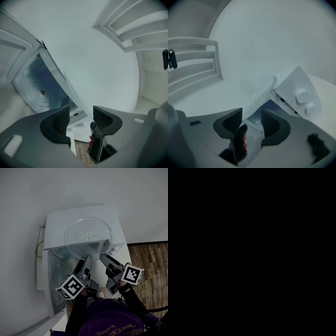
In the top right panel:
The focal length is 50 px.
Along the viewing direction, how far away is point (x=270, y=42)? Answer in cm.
37.9 cm
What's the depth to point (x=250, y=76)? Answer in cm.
59.8 cm
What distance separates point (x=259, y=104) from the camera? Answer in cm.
20.9 cm
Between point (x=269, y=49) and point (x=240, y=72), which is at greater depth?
point (x=240, y=72)
